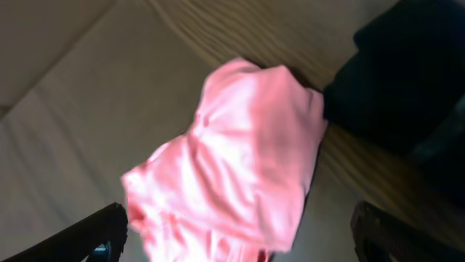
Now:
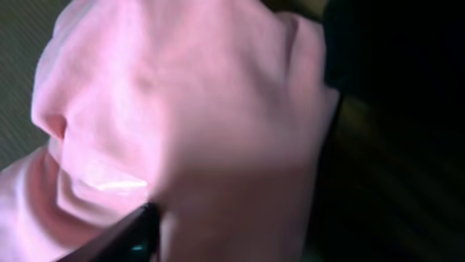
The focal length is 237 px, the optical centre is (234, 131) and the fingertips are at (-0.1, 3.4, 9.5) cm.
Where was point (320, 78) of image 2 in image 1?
[321, 116]
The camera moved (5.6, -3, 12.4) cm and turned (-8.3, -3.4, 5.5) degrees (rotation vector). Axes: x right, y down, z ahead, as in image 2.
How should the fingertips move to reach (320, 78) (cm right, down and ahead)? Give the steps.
Same point in image 1: (321, 116)
Lens distortion: small, but the point shifts too little to triangulate reliably
Estimated depth ≈ 8.5 cm
Right of the camera = (x - centre x) * depth / focal length = (320 - 234) * 8.5 / 237 = 3.1 cm
Down from the camera = (y - centre y) * depth / focal length = (78 - 131) * 8.5 / 237 = -1.9 cm
From the fingertips = (right, down, depth) - fingertips = (3.1, -1.9, 8.5) - (-0.1, 3.4, 9.5) = (3.2, -5.3, -1.0) cm
Is that point where the fingertips would close? no
